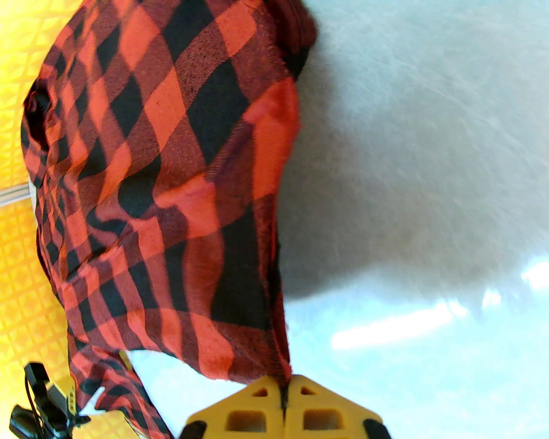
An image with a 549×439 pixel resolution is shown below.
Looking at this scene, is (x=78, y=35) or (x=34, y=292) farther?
(x=34, y=292)

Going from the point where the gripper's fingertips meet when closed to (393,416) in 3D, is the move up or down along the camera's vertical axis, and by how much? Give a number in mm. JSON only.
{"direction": "down", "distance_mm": 47}

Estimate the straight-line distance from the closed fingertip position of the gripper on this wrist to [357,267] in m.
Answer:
0.054

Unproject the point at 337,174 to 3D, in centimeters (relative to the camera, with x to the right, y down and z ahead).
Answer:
(2.6, -2.3, 11.3)

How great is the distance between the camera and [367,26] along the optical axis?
0.282 feet

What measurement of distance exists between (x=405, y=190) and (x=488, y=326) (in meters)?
0.066

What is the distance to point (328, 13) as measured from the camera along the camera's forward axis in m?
0.091

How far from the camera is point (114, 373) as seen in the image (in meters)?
0.334

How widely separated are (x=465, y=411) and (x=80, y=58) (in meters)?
0.390

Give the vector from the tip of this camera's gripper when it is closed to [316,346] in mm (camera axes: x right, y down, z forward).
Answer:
(20, 8, 46)

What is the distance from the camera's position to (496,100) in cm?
6.7

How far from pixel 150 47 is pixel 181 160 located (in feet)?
0.260

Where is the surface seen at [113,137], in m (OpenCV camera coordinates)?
(-0.116, -0.069, 0.178)

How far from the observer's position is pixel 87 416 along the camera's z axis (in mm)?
328

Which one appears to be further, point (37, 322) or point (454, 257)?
point (37, 322)

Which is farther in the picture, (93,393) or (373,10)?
(93,393)

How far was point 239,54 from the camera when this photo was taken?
0.351 ft

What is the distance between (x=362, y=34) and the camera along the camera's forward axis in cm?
8.8

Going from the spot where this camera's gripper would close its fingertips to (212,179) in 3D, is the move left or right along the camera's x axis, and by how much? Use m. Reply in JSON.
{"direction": "left", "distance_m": 0.029}

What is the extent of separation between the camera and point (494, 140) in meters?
0.072

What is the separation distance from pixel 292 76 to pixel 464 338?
0.131 meters

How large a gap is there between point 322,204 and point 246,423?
0.291ft

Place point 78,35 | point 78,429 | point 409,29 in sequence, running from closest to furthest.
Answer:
1. point 409,29
2. point 78,35
3. point 78,429

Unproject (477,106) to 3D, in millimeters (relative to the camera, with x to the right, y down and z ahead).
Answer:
(71, -44, 73)

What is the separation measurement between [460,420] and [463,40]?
0.168m

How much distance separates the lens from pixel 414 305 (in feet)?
0.340

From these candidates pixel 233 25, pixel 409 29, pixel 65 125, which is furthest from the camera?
pixel 65 125
